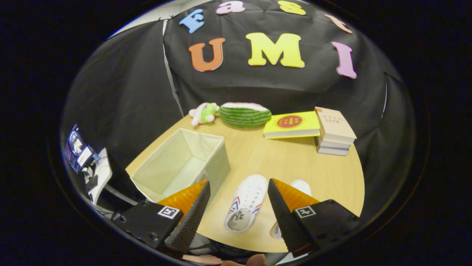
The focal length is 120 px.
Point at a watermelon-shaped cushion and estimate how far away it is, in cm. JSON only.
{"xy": [244, 114], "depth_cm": 58.5}
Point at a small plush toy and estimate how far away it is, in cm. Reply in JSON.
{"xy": [203, 112], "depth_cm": 68.4}
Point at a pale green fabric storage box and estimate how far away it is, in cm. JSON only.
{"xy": [173, 173], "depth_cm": 41.4}
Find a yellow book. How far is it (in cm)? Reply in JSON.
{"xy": [292, 125], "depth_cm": 52.1}
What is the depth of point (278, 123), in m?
0.585
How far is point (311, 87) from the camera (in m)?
0.601
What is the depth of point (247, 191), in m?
0.299
